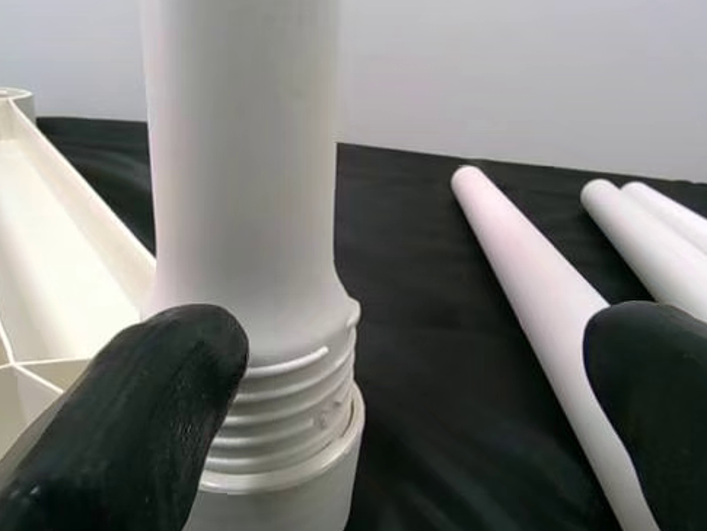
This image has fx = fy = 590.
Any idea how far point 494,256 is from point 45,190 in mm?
around 262 millimeters
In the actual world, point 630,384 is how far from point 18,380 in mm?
around 132 millimeters
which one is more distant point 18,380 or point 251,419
point 18,380
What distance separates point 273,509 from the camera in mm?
around 121 millimeters
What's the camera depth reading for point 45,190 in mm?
around 351 millimeters
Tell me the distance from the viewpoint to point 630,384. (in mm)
around 85 millimeters
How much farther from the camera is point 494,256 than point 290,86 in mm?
around 182 millimeters
